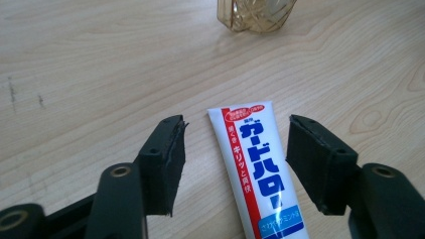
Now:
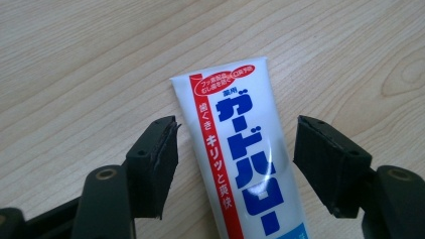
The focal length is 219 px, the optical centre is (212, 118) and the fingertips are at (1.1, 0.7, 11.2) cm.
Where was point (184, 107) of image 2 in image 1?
[217, 128]
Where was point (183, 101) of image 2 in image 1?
[216, 124]
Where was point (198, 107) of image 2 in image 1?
[228, 128]
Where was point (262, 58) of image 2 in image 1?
[269, 101]
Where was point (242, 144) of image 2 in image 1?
[257, 153]
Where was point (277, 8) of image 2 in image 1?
[278, 70]
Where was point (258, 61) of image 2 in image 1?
[266, 102]
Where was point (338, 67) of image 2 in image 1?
[320, 111]
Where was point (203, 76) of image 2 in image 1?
[230, 109]
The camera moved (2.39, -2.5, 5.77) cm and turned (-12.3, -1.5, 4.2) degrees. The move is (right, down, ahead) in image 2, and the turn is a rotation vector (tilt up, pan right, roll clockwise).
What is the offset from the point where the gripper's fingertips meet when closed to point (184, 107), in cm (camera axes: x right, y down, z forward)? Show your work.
Match in image 1: (217, 128)
Lens distortion: small
With the camera's turn undone = (217, 128) rotated by (12.3, 1.5, -4.2) degrees = (222, 80)
Parallax in x = 222 - 184 = 38 px
Pixels from centre = 222 - 212 = 10 px
Depth = (focal length * move right - pixels from centre * move ahead) / parallax = (219 * 2.39 - 10 * 5.77) / 38 = (523.41 - 57.7) / 38 = 465.71 / 38 = 12.3 cm
Right of the camera = (x - centre x) * depth / focal length = (184 - 212) * 12.3 / 219 = -1.6 cm
Down from the camera = (y - centre y) * depth / focal length = (107 - 118) * 12.3 / 219 = -0.6 cm
Offset = (right, down, depth) - fingertips = (-1.6, -0.6, 12.3) - (1.1, 0.7, 11.2) = (-2.7, -1.3, 1.1) cm
Is that point where the fingertips would close? maybe
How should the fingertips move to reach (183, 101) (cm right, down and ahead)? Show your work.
Match in image 1: (216, 124)
Lens distortion: small
With the camera's turn undone = (216, 124) rotated by (12.3, 1.5, -4.2) degrees = (221, 76)
Parallax in x = 221 - 183 = 38 px
Pixels from centre = 221 - 212 = 9 px
Depth = (focal length * move right - pixels from centre * move ahead) / parallax = (219 * 2.39 - 9 * 5.77) / 38 = (523.41 - 51.93) / 38 = 471.48 / 38 = 12.4 cm
Right of the camera = (x - centre x) * depth / focal length = (183 - 212) * 12.4 / 219 = -1.6 cm
Down from the camera = (y - centre y) * depth / focal length = (101 - 118) * 12.4 / 219 = -1.0 cm
Offset = (right, down, depth) - fingertips = (-1.6, -1.0, 12.4) - (1.1, 0.7, 11.2) = (-2.7, -1.7, 1.2) cm
Is that point where the fingertips would close? no
